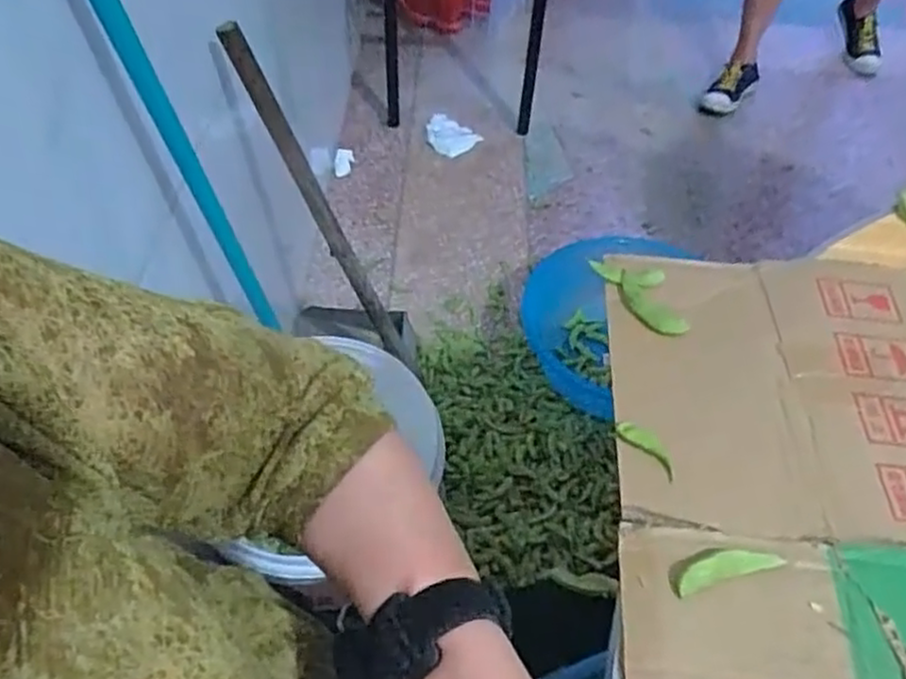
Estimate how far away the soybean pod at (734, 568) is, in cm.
38.3
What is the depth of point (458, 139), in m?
1.862
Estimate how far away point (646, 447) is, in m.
0.430
